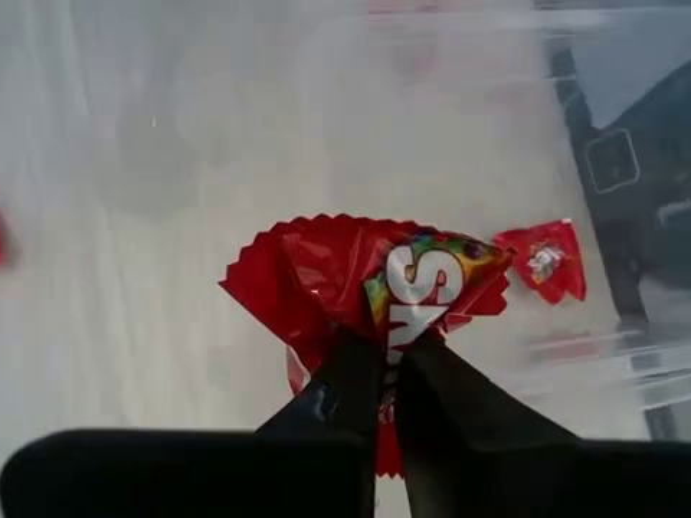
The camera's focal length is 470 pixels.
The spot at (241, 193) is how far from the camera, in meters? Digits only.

0.355

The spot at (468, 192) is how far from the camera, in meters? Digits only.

0.389

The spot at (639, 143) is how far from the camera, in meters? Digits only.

0.362

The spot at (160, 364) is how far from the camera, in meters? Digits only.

0.324

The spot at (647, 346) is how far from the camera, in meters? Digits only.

0.392

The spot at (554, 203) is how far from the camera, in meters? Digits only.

0.402

